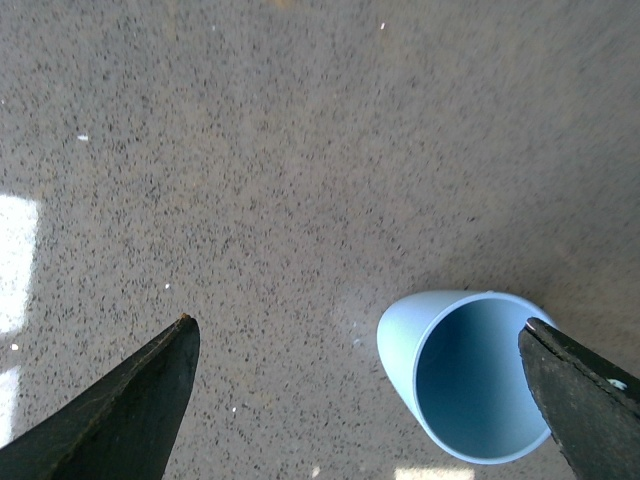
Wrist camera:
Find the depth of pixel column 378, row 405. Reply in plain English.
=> The distance between the lens and pixel column 378, row 405 is 27.8cm.
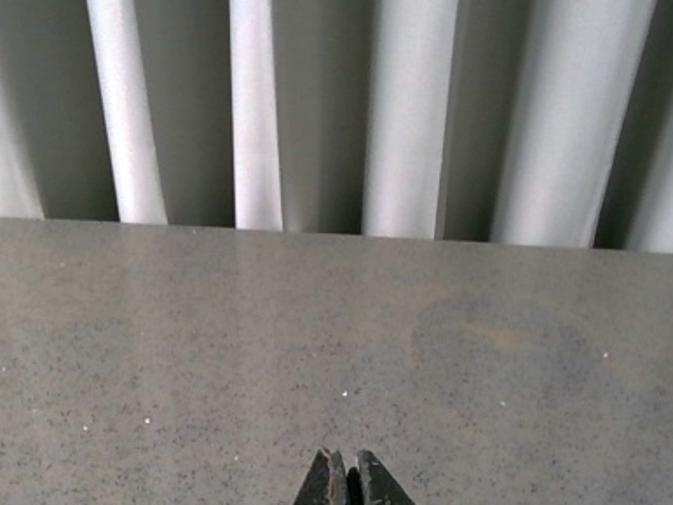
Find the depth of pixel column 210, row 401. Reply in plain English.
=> The distance between the lens and pixel column 210, row 401 is 46.5cm.
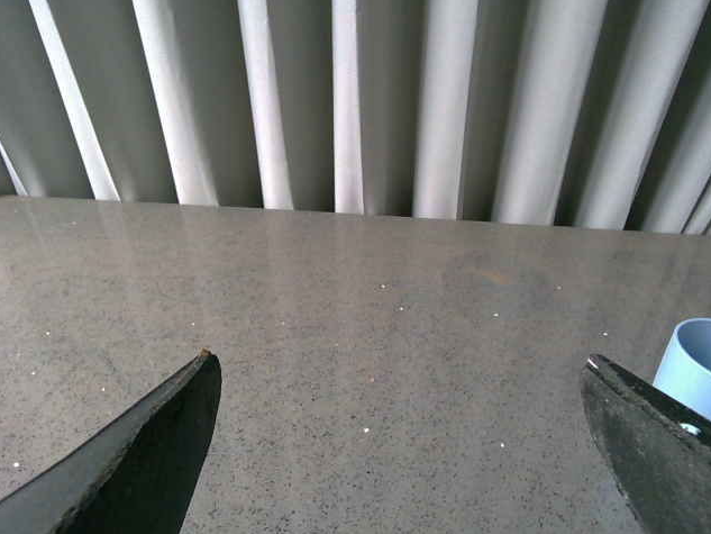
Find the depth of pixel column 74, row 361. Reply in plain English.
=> The distance between the lens and pixel column 74, row 361 is 44.4cm.
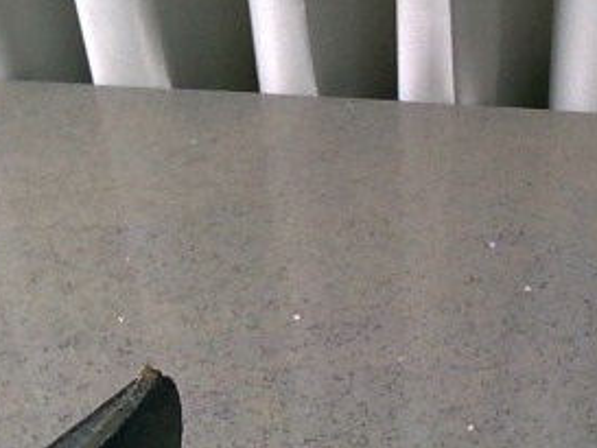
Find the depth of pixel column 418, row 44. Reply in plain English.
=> The distance between the lens and pixel column 418, row 44 is 70.5cm.
